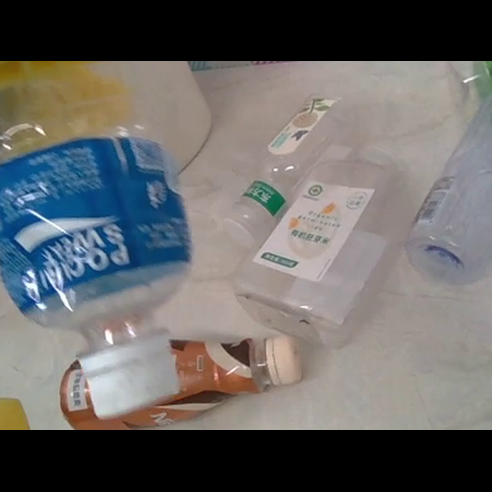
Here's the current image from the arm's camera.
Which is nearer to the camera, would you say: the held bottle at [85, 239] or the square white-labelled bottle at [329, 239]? the held bottle
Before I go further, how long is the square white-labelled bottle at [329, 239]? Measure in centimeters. 15.0 centimetres
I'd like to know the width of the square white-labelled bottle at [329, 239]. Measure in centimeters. 8.9 centimetres
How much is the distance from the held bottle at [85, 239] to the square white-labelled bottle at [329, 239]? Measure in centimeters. 22.0 centimetres
